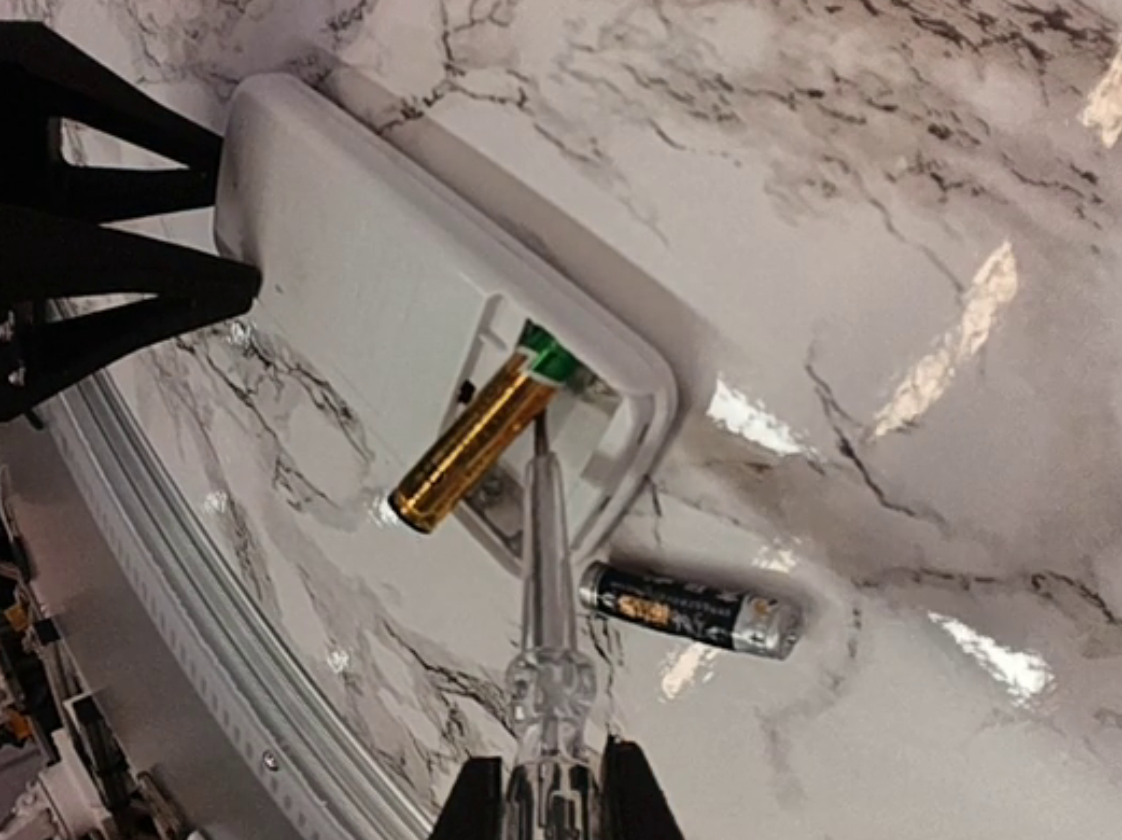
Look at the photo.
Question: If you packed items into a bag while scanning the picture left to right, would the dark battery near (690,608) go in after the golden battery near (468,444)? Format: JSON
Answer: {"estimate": "yes"}

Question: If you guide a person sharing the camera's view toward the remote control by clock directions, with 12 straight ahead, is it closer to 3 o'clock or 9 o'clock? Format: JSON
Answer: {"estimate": "9 o'clock"}

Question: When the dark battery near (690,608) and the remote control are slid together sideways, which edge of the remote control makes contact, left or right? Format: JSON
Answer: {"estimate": "right"}

